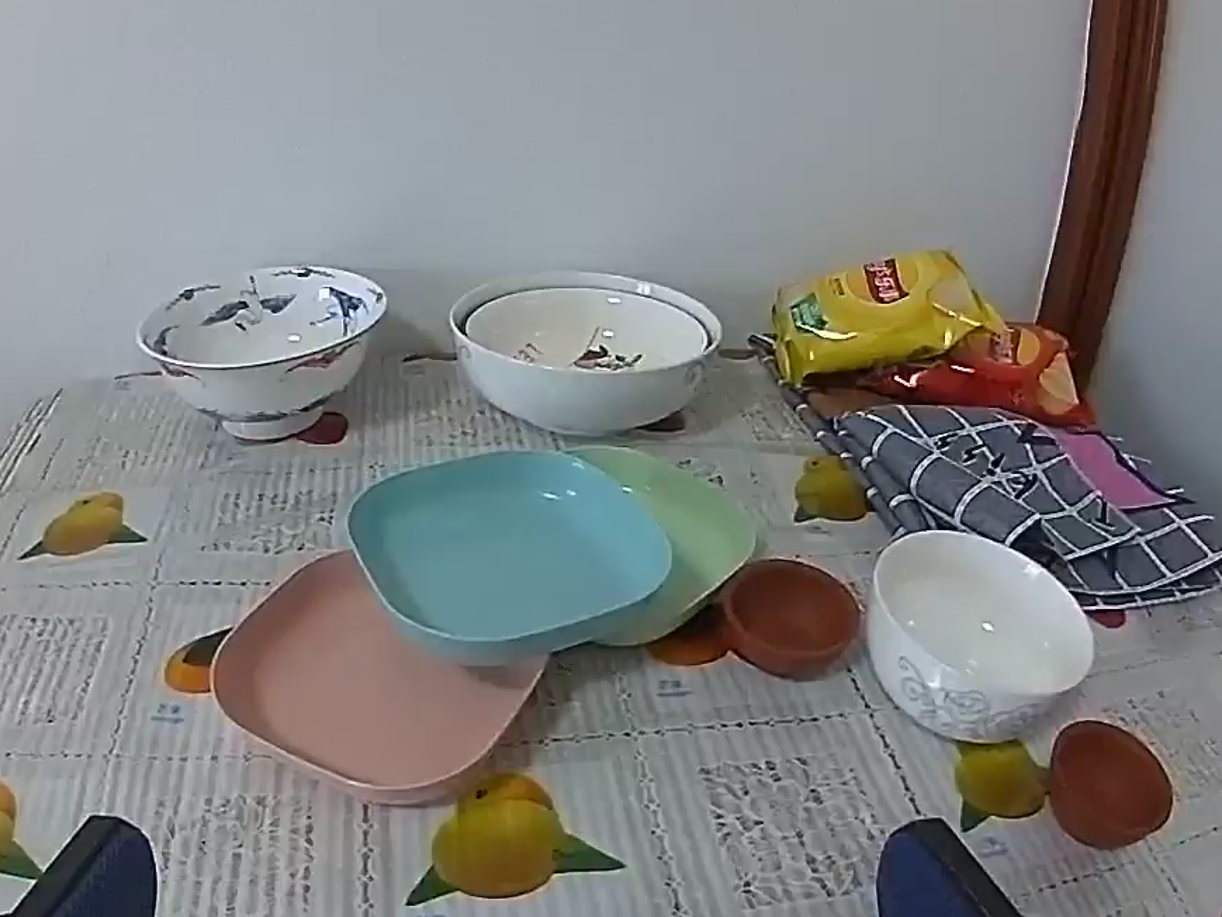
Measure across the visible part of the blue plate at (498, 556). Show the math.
Real span ≈ 14.2 cm
Opposite edges: (371, 582), (658, 524)
Span in pixels = √((658 − 371)² + (582 − 524)²) = 293 px
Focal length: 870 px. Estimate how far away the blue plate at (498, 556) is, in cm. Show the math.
Depth = focal length × real span / span in pixels = 870 × 14.2 / 293 = 42.2 cm
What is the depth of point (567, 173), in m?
0.644
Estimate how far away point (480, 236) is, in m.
0.667
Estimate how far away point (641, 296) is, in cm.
66.5
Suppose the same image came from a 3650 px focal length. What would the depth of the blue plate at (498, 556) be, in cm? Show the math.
Depth = focal length × real span / span in pixels = 3650 × 14.2 / 293 = 176.9 cm
